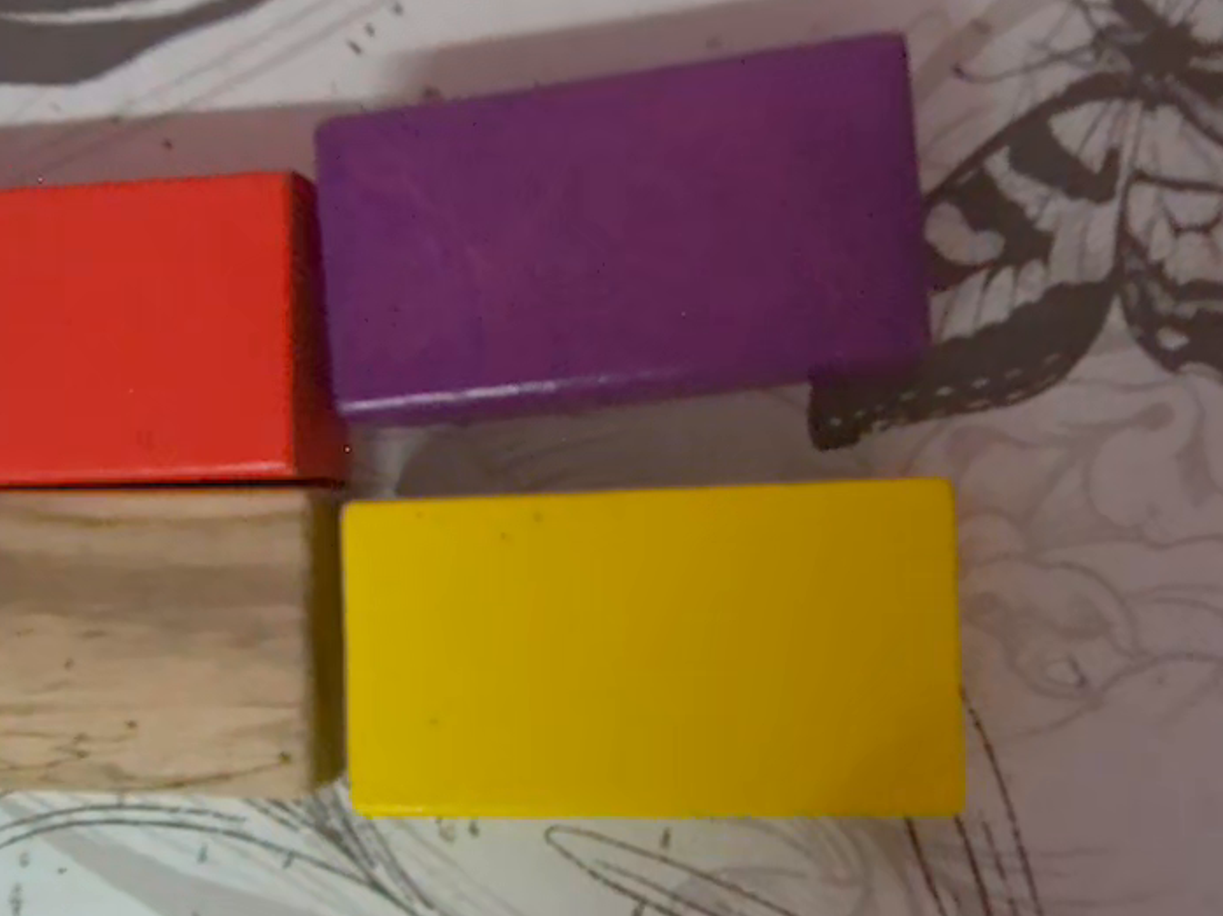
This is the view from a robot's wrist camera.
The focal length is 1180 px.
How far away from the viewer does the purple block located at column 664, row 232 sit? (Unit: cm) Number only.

11.4

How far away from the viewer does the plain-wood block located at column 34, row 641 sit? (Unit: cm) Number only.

12.5

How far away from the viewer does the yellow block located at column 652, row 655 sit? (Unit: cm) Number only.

11.4

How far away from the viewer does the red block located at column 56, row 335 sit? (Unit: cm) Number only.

12.4

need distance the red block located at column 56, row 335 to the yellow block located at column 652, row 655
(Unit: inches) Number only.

2.8

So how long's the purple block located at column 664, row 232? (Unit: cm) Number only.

5.9

